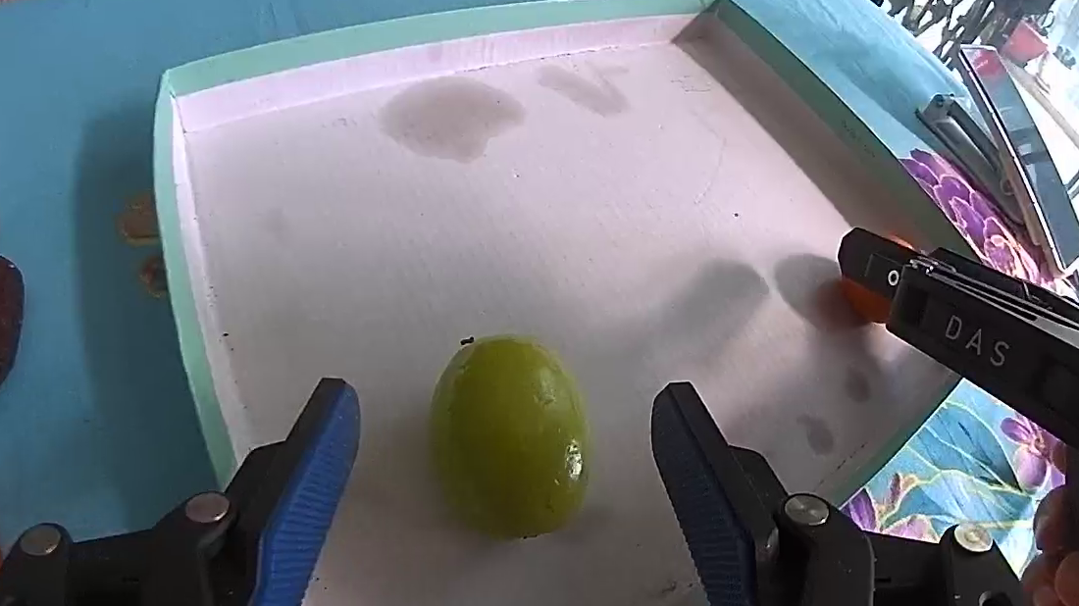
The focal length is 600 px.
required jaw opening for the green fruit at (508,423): 3.7 centimeters
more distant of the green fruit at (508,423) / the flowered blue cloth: The flowered blue cloth
